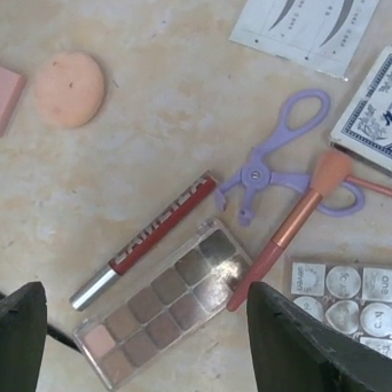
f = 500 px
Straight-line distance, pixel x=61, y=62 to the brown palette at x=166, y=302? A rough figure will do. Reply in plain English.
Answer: Roughly 8 inches in a straight line.
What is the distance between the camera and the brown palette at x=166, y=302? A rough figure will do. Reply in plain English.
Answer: Looks like 13 inches.
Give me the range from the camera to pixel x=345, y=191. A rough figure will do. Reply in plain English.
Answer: Approximately 13 inches.
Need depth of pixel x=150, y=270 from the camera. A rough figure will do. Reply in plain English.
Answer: It's 13 inches away.
